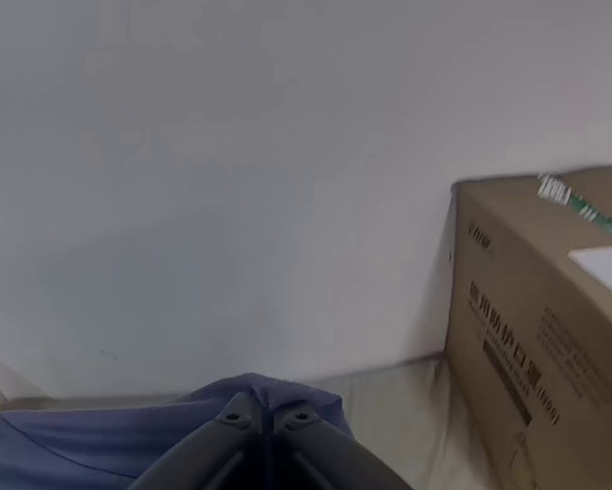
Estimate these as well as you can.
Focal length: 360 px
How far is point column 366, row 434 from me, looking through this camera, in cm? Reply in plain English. The camera is 76.0 cm from point column 366, row 434.
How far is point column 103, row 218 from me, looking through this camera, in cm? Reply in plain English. The camera is 68.7 cm from point column 103, row 218.
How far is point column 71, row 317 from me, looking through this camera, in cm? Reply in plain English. The camera is 79.4 cm from point column 71, row 317.
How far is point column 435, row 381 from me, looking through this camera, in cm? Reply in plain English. The camera is 86.9 cm from point column 435, row 381.
